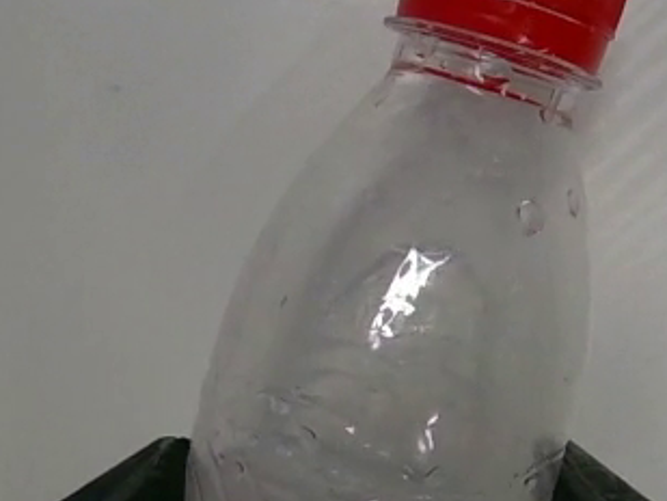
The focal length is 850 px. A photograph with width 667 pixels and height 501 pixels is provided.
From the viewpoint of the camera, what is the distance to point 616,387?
0.537ft

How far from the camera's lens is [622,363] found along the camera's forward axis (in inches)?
6.41

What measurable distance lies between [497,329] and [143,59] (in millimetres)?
95

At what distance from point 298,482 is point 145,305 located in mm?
79

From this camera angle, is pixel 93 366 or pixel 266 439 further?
pixel 93 366

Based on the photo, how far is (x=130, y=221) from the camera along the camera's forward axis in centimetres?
17.7

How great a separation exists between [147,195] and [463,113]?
7.8cm

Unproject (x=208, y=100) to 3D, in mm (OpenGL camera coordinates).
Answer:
(-24, 28, -171)

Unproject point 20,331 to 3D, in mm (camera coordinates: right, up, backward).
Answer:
(-66, -18, -184)

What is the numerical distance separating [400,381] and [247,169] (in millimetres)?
74

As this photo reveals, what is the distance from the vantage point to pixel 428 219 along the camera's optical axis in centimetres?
11.6

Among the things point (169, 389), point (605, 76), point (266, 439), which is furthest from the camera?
point (169, 389)

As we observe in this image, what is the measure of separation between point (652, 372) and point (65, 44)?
5.19 inches

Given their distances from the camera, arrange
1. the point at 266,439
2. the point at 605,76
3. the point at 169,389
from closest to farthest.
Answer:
1. the point at 266,439
2. the point at 605,76
3. the point at 169,389

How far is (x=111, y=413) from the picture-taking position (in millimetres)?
183

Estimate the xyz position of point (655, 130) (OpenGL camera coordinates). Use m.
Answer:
(0.060, 0.022, -0.157)

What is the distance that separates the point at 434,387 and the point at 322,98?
0.07m

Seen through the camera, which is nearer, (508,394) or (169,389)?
(508,394)

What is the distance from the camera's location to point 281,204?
165 millimetres

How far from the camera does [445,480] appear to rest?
10.9 cm

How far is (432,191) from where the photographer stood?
0.385 ft

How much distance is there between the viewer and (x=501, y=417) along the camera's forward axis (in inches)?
4.47

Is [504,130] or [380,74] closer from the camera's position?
[504,130]
